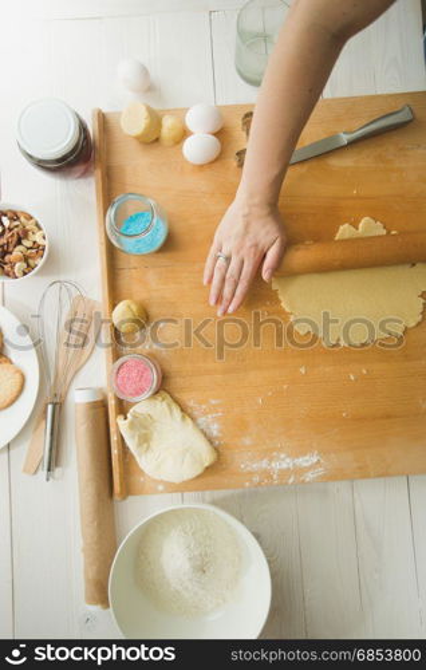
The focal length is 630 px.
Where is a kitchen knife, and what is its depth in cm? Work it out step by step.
Pixel: (354, 136)
Edge pixels: (290, 161), (411, 113)
Span in pixels = sqrt((411 - 290)^2 + (161 - 113)^2) = 130 px
Actual span ≈ 19.5 cm
Depth = focal length * actual span / span in pixels = 630 * 19.5 / 130 = 94.5 cm
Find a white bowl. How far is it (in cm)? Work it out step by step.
Pixel: (197, 627)
Edge pixels: (110, 595), (269, 591)
Span in pixels = sqrt((269 - 110)^2 + (595 - 591)^2) = 159 px
Actual span ≈ 22.6 cm
Depth = focal length * actual span / span in pixels = 630 * 22.6 / 159 = 89.5 cm
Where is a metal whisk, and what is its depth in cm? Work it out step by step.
Pixel: (56, 358)
Edge pixels: (48, 479), (59, 280)
Span in pixels = sqrt((59 - 48)^2 + (479 - 280)^2) = 199 px
Actual span ≈ 30.8 cm
Depth = focal length * actual span / span in pixels = 630 * 30.8 / 199 = 97.5 cm
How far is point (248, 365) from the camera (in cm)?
93.2
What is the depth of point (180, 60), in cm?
102.9
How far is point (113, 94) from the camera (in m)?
1.021
